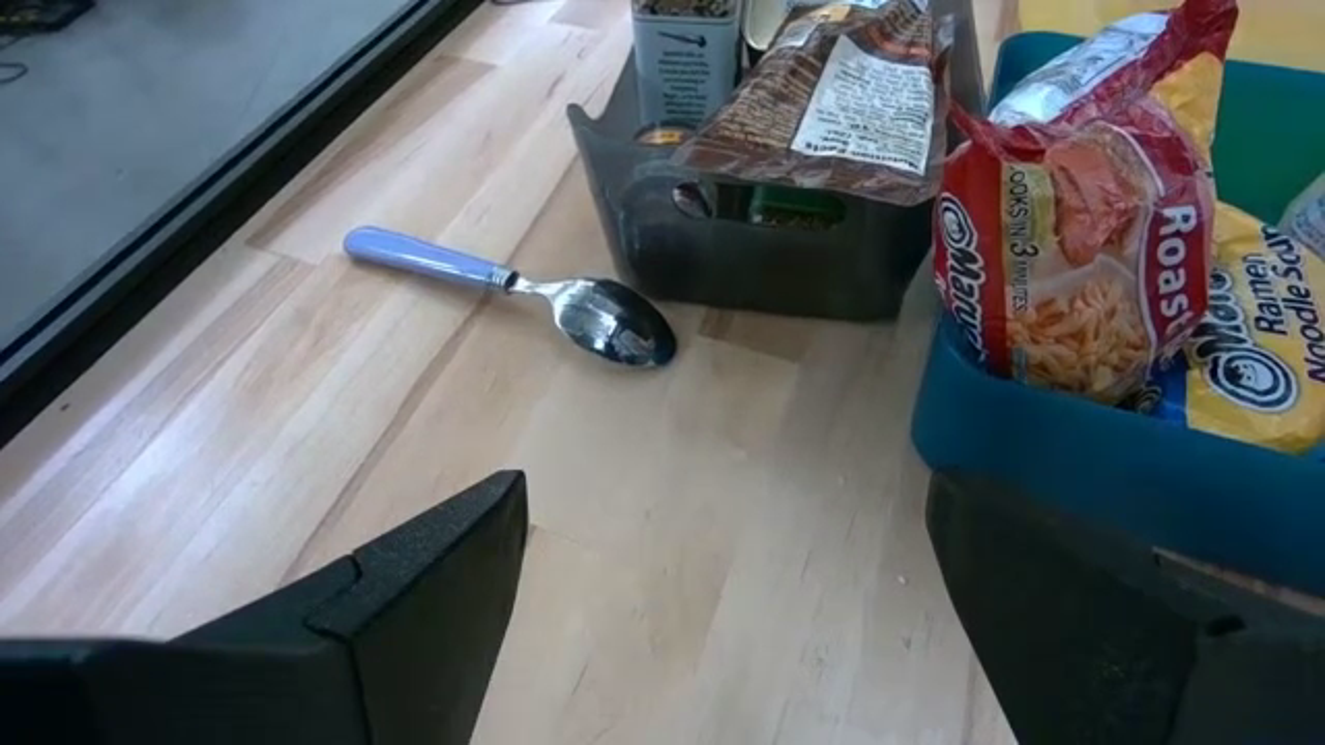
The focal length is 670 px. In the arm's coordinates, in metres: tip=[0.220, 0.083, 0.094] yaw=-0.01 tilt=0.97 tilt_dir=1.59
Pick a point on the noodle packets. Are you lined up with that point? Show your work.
Noodle packets: at (1087, 228)
Going straight down, the gripper lands at: (722, 658)
Error right in the image ≈ 0.087 m
Error up in the image ≈ 0.070 m
Image right, in the arm's axes = (cos(yaw), sin(yaw)) = (cos(-0.01), sin(-0.01)) = (1.000, -0.010)
Image up, in the arm's axes = (-sin(yaw), cos(yaw)) = (0.010, 1.000)
Move = error right × image right + error up × image up = 0.087 × (1.000, -0.010) + 0.070 × (0.010, 1.000) = (0.088, 0.069) m
Target = tip + move = (0.220, 0.083) + (0.088, 0.069) = (0.308, 0.152) m
Length of the move = √(0.088² + 0.069²) = 0.112 m
Lined up (within 0.02 m)? 0.112 ≥ 0.02, so no
